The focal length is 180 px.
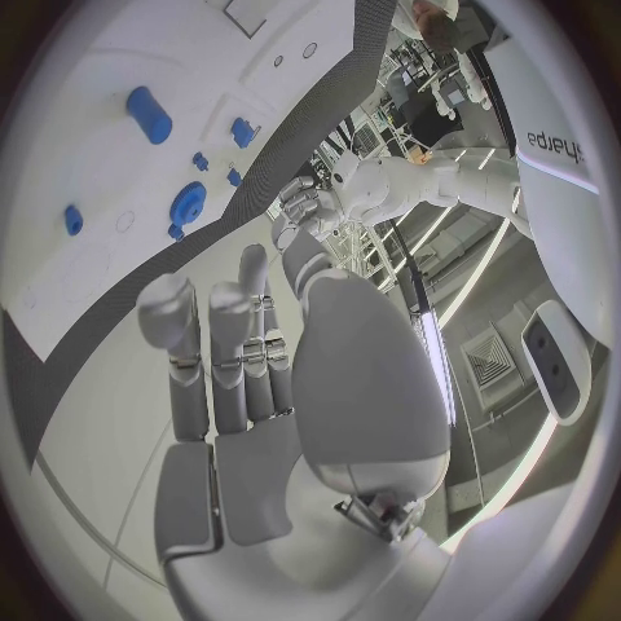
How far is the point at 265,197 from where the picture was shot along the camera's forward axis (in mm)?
598

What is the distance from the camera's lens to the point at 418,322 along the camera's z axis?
635 millimetres

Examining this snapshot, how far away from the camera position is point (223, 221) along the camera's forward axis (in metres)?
0.43

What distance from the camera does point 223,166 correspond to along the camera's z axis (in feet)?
0.75

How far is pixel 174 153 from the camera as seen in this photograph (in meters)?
0.12

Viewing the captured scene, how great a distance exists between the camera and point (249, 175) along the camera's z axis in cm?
34.3

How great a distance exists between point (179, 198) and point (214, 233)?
0.906 ft

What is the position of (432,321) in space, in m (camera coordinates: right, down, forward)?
(0.514, 0.035, 0.593)

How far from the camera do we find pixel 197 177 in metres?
0.19

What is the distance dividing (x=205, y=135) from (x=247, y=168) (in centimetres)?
18.0

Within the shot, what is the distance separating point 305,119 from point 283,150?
91 millimetres

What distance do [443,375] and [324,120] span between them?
0.79 m

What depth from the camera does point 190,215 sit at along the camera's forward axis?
21.4 cm

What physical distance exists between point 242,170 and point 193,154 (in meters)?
0.16

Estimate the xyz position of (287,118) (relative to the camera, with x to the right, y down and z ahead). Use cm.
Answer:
(-3.2, -29.6, 25.8)

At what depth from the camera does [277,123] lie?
9.49 inches

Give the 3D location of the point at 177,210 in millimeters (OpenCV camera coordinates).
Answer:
(-174, -110, 188)

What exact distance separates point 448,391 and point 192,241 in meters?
0.87
